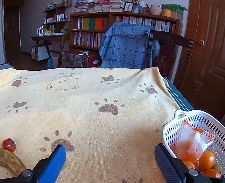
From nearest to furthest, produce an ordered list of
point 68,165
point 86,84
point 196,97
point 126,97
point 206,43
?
point 68,165
point 126,97
point 86,84
point 206,43
point 196,97

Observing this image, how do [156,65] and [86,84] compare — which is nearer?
[86,84]

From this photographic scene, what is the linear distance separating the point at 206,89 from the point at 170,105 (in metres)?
1.291

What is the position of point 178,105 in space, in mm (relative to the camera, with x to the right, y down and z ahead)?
(214, 38, 390)

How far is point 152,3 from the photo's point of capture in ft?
4.028

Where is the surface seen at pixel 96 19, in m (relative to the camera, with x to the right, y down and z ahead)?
(-0.213, -1.044, 1.699)

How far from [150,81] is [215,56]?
122.9cm

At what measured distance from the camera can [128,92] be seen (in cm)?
38.8

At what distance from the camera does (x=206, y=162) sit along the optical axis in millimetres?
171

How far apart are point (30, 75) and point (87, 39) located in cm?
164.6

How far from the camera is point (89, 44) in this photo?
1.902 meters

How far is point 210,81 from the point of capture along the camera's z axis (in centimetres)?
121.7

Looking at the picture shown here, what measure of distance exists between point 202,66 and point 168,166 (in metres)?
1.549

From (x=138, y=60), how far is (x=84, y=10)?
1142 mm

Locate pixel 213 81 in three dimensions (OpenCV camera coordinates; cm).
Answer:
(113.5, -16.2, 119.2)

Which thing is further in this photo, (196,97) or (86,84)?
(196,97)

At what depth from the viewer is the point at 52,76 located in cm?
43.0

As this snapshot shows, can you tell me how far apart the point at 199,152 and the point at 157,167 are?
8.0 centimetres

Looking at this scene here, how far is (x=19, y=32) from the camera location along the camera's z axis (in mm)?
3997

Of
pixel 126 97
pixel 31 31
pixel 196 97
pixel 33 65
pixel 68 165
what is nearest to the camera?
pixel 68 165

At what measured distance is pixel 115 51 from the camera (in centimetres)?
139.4

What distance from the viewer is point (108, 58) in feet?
4.772

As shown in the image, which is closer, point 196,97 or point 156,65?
point 156,65
